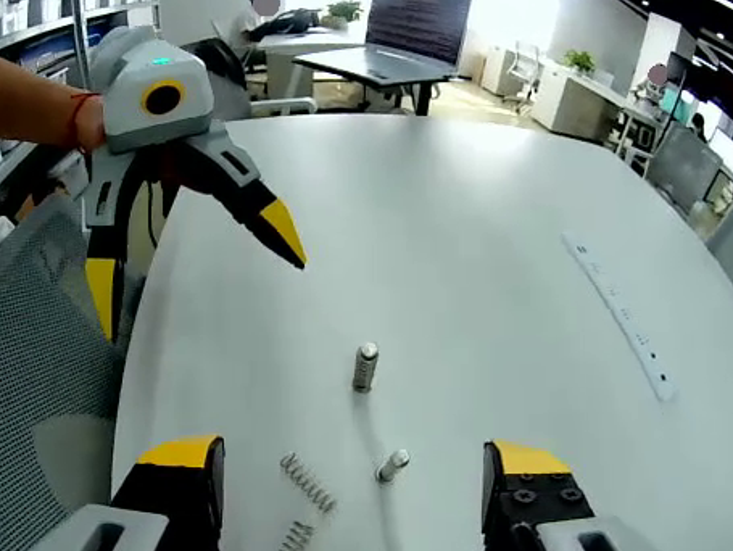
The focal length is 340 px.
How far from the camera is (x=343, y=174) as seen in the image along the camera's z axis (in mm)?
515

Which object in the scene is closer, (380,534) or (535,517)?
(535,517)

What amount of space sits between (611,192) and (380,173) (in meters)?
0.56

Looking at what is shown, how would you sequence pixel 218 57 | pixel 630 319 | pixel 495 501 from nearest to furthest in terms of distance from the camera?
pixel 495 501
pixel 630 319
pixel 218 57

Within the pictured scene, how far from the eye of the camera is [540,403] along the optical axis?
0.917ft

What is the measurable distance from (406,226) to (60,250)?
410mm

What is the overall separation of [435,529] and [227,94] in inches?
53.65

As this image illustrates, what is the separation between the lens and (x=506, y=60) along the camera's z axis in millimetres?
3464

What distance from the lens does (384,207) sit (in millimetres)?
465

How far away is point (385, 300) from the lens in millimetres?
350

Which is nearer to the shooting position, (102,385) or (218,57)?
(102,385)

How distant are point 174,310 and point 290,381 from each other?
0.15 meters

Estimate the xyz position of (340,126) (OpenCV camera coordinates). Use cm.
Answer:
(-5.0, -30.6, 65.3)

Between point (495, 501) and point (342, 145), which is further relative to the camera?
point (342, 145)

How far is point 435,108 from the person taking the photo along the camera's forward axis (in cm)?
312.5

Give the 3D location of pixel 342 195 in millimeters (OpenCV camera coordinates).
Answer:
(-33, -113, 475)

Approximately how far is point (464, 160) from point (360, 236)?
319mm

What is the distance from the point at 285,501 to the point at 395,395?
127mm

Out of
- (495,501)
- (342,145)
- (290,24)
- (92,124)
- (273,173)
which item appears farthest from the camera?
(290,24)

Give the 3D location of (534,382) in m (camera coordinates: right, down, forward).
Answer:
(0.166, 0.104, 0.296)

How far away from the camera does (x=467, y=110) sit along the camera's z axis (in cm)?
325.7

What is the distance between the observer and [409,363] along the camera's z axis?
301 mm

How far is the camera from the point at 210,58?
3.239 feet
